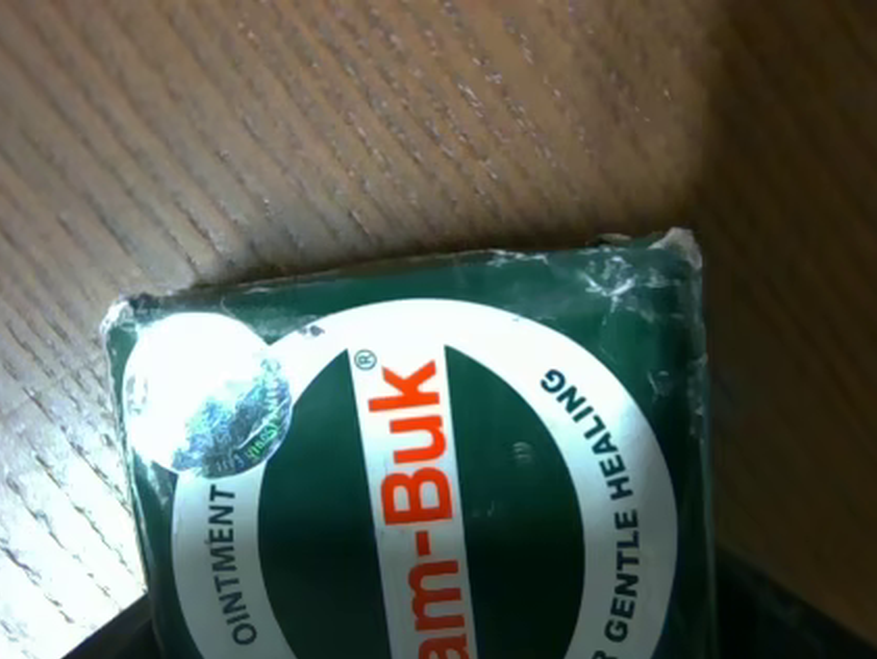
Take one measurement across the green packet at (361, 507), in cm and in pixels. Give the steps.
True size ≈ 6.0 cm
Endpoints: (136, 520), (708, 489)
Size in pixels = sqrt((708 - 136)^2 + (520 - 489)^2) = 573 px
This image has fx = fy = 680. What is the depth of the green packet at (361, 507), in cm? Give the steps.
Depth = focal length * true size / size in pixels = 680 * 6.0 / 573 = 7.1 cm
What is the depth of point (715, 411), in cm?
9.5
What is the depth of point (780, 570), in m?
0.10
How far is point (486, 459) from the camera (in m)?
0.07
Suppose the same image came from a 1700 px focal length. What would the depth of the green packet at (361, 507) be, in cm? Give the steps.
Depth = focal length * true size / size in pixels = 1700 * 6.0 / 573 = 17.8 cm
